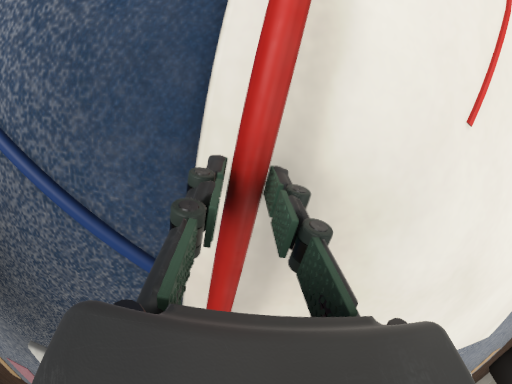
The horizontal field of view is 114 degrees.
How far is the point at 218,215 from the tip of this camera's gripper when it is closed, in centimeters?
11.8

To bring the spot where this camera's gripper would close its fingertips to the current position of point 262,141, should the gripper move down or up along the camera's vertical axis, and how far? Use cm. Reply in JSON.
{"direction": "up", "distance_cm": 2.8}

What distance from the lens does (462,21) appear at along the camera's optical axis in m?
0.190

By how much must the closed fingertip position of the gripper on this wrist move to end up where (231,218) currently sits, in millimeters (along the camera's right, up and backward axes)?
(-11, -20, -5)

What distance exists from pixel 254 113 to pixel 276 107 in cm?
1.4

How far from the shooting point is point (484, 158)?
0.274 meters

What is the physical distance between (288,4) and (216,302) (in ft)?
0.758

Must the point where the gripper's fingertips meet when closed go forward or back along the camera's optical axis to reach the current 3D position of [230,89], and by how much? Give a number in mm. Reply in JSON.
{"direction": "forward", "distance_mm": 52}

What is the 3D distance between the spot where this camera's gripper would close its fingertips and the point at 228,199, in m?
0.015

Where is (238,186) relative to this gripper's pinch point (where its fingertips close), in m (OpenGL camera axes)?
(-0.005, 0.001, 0.005)

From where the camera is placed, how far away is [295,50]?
0.436ft

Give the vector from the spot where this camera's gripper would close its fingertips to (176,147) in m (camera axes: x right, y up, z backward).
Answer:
(-0.080, 0.046, -0.098)

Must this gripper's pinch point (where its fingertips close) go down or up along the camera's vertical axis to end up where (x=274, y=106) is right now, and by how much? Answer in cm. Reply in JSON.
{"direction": "up", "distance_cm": 4.8}

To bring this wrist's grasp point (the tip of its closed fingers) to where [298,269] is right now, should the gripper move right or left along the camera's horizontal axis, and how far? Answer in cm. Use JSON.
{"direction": "right", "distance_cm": 2.6}

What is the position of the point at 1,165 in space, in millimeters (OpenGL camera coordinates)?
(-378, 39, -248)

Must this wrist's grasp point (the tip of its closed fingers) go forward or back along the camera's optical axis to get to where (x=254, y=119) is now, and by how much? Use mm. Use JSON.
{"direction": "back", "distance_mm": 24}

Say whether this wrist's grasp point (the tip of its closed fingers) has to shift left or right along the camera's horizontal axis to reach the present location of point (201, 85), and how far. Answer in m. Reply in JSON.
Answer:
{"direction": "left", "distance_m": 0.049}

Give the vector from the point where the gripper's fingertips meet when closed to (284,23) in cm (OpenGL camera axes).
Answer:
(2.2, 9.1, 4.9)

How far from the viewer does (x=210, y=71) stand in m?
0.236
